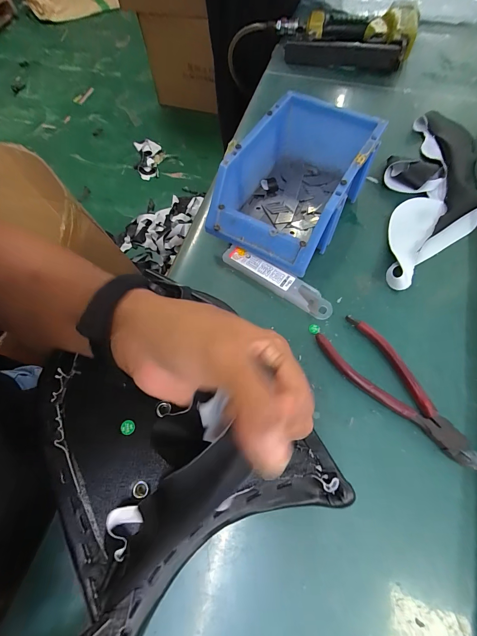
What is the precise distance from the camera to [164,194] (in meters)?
1.400

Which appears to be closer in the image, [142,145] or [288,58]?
[288,58]

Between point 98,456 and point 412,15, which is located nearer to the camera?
point 98,456

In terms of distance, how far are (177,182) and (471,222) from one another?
1.330 meters

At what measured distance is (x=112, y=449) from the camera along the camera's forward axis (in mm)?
214

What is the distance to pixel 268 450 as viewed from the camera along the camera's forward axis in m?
0.126

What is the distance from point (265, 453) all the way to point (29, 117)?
2.270 m

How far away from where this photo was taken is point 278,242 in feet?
0.976

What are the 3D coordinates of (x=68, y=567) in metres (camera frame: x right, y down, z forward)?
(-0.126, 0.185, 0.223)

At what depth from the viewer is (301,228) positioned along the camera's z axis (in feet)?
1.130

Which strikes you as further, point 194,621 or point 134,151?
point 134,151

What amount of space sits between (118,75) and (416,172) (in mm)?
2025

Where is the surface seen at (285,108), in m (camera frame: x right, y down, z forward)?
(0.052, -0.234, 0.337)

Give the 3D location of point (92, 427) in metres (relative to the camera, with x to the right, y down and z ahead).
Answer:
(-0.108, 0.081, 0.222)

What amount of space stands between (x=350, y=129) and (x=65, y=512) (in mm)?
445

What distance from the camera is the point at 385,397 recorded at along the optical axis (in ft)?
0.858

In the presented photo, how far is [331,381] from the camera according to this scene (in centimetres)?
27.6

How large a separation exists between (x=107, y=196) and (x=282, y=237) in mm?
1380

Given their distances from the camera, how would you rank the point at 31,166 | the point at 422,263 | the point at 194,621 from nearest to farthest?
the point at 194,621
the point at 422,263
the point at 31,166

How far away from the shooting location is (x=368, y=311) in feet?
1.004

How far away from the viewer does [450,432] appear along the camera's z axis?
0.246m

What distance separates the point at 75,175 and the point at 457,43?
1488 mm

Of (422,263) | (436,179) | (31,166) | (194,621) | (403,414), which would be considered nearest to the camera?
(194,621)
